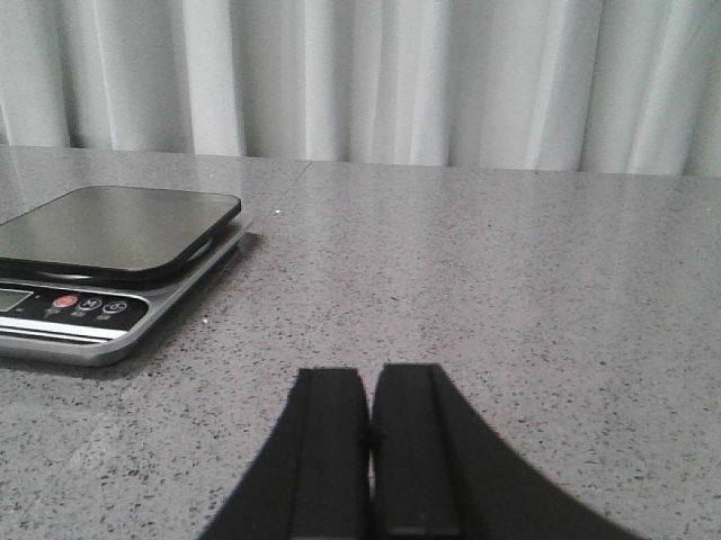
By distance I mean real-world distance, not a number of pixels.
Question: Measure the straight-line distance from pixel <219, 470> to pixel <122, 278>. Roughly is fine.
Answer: About 6 in.

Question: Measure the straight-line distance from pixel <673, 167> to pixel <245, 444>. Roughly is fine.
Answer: About 25 in.

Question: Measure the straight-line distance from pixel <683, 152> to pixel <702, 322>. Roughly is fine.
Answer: About 16 in.

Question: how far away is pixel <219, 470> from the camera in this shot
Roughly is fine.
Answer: About 9 in.

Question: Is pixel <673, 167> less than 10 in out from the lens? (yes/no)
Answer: No.

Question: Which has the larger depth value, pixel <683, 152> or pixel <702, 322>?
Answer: Pixel <683, 152>.

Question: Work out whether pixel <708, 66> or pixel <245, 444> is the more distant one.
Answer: Pixel <708, 66>.

